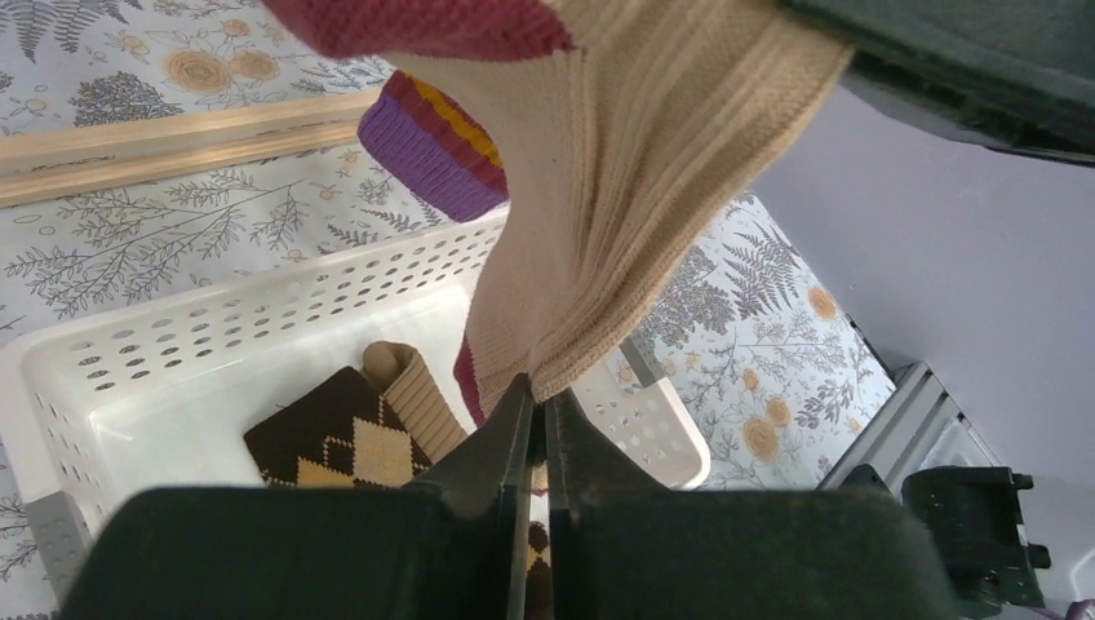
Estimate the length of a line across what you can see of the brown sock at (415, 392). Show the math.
Physical span: about 2.8 cm
Opposite edges: (394, 410), (432, 380)
Apparent span = sqrt((432 - 394)^2 + (410 - 380)^2) = 48 px
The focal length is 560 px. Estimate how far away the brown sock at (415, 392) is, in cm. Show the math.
Distance = focal length * physical span / apparent span = 560 * 2.8 / 48 = 32.7 cm
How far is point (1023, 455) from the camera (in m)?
0.624
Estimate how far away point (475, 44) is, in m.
0.088
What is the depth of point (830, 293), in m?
0.698
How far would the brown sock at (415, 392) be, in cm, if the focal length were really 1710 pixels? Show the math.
Distance = focal length * physical span / apparent span = 1710 * 2.8 / 48 = 99.8 cm
